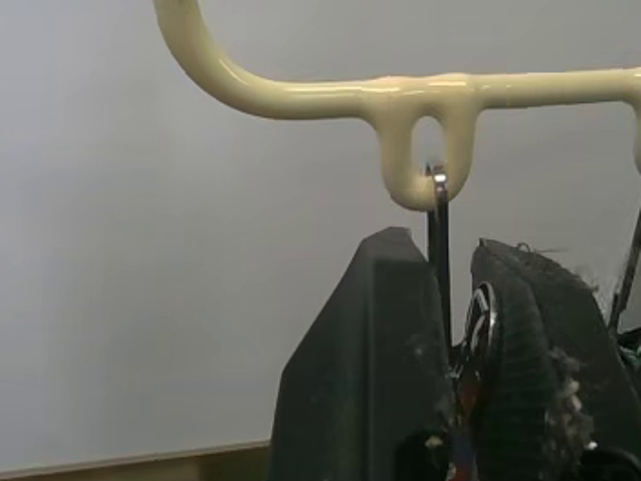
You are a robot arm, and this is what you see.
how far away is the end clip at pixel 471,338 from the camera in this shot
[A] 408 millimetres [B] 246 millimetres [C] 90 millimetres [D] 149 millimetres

[C]

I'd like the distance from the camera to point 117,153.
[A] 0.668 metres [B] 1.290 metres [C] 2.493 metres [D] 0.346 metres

[A]

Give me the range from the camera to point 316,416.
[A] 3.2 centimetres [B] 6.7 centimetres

[B]

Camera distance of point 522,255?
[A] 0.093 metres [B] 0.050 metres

[A]

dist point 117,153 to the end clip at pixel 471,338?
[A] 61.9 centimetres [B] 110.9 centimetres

[A]

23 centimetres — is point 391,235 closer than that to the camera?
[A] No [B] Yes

[B]

